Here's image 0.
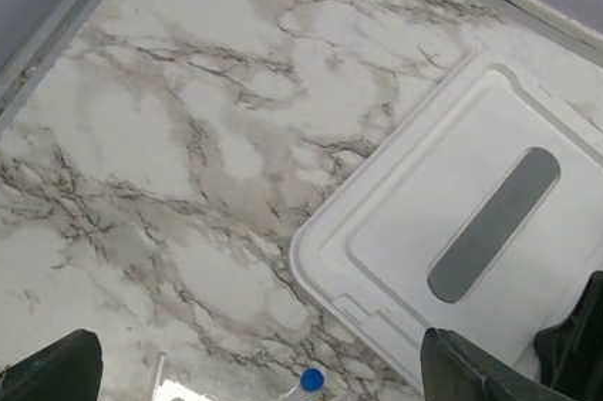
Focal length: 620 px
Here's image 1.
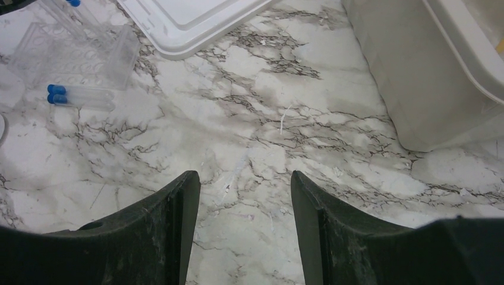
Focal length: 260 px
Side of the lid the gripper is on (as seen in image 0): left
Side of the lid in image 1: right.
